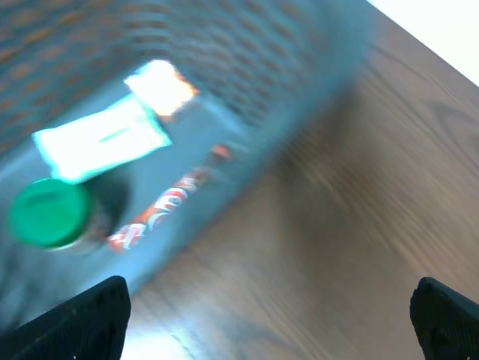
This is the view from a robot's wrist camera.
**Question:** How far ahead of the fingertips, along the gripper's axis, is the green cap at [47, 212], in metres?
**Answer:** Approx. 0.185 m

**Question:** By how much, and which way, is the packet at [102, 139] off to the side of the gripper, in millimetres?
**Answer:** 205 mm left

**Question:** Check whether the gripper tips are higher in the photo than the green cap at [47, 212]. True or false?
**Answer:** False

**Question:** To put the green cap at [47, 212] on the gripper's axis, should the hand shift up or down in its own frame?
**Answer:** Down

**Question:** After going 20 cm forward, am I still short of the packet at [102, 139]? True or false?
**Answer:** True

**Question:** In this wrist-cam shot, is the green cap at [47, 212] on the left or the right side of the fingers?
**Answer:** Left

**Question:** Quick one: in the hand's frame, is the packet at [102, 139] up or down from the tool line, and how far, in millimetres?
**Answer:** 58 mm down

